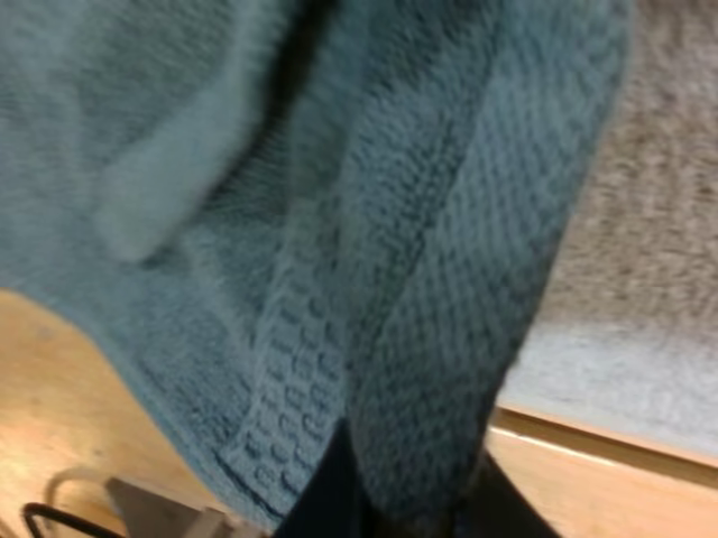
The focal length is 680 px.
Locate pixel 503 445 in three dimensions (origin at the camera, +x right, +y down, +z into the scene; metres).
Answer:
(0.040, 0.049, 0.201)

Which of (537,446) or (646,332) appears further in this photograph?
(537,446)

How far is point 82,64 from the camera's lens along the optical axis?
0.155 m

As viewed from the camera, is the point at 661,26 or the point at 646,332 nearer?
the point at 661,26

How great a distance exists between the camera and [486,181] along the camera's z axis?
3.17 inches

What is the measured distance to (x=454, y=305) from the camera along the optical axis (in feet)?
0.269

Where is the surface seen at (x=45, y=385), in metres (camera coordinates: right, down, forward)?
(-0.140, 0.046, 0.301)

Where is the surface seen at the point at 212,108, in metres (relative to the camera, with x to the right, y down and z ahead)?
(-0.032, -0.036, 0.144)

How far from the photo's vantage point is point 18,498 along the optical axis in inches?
15.64

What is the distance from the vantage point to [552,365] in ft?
0.580

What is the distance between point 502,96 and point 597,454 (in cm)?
13.7

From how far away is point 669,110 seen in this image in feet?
0.427

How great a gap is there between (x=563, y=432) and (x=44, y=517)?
320mm

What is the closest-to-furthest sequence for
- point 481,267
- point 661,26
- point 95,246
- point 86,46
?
point 481,267 < point 661,26 < point 86,46 < point 95,246

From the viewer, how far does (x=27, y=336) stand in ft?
0.927

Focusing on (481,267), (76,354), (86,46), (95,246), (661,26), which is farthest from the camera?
(76,354)

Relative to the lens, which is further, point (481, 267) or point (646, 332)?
point (646, 332)

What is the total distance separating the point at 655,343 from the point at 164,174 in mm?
121

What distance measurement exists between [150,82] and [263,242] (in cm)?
4.2

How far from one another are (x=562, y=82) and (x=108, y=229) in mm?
141

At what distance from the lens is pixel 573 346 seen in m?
0.171

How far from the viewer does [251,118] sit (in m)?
0.140

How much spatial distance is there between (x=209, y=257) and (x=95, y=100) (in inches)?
1.74
